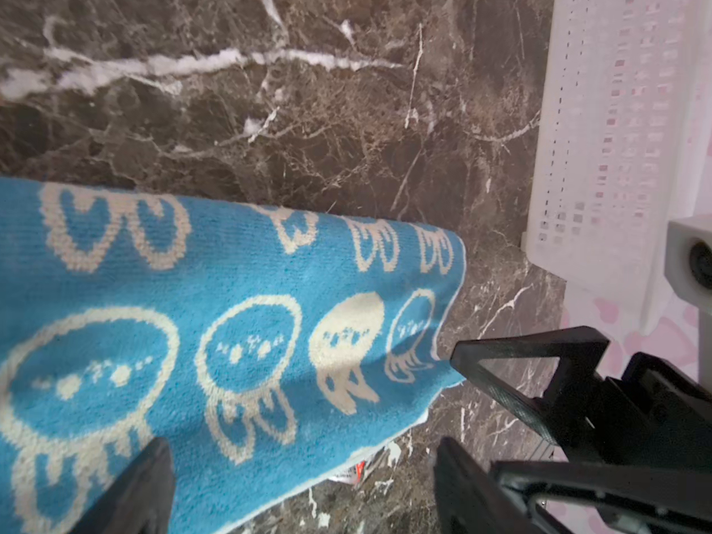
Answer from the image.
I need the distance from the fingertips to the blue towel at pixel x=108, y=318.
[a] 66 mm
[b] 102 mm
a

